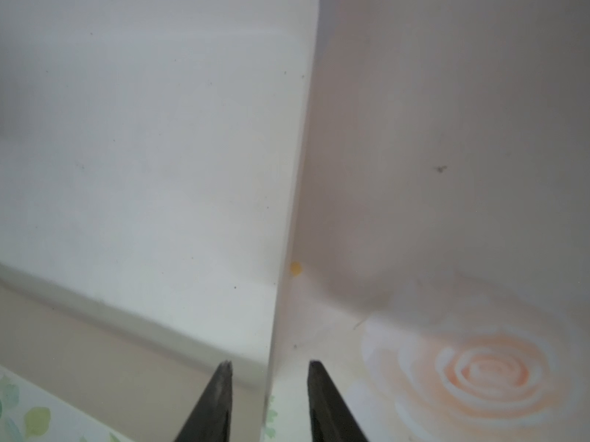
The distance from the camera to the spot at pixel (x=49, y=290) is 16.2cm.
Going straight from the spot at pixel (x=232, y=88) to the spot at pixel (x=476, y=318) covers 13.6cm.
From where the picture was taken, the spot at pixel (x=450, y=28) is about 9.3cm away.
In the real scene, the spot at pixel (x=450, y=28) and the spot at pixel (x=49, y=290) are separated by 26.6cm, point to point.
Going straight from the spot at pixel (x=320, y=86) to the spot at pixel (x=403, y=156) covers 4.2cm.
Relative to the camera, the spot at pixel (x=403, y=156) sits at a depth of 10.2cm.
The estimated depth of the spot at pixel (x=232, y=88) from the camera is 11.0cm.
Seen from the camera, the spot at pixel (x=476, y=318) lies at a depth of 10.6cm.
